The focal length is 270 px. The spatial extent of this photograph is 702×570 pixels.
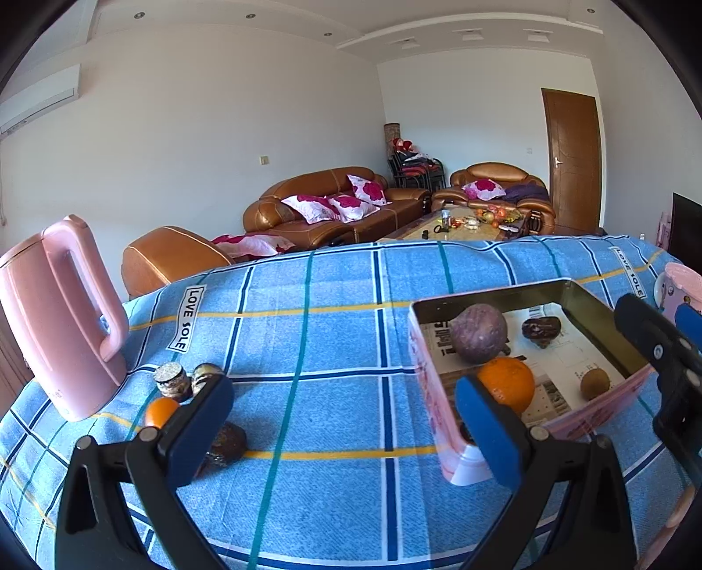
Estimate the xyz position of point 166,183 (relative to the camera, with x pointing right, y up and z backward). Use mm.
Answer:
(-1442, 957, -1696)

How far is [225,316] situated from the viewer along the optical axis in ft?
0.951

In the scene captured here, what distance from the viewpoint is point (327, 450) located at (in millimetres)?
163

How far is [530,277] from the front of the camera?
26.3 centimetres

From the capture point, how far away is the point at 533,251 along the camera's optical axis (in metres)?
0.275

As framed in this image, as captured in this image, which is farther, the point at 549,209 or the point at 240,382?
the point at 549,209

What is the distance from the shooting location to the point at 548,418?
0.464 ft

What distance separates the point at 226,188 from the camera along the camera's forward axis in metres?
2.136

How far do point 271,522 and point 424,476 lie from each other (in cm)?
9.8

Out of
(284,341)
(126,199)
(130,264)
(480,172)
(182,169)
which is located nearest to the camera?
(284,341)

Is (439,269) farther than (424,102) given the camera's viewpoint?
No

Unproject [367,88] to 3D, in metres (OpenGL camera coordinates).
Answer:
(0.368, 3.288, -3.216)

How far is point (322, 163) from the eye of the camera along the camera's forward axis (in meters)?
2.932

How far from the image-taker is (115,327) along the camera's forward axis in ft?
0.694

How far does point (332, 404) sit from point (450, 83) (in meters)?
4.599

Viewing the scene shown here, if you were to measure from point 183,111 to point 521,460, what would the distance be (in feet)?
8.769

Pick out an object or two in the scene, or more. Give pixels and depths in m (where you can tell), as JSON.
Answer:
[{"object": "blue checked cloth", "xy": [307, 307], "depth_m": 0.288}, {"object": "pink kettle", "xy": [57, 316]}, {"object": "purple fruit", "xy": [478, 333], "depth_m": 0.187}]

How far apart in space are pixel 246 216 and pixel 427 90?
11.314 feet
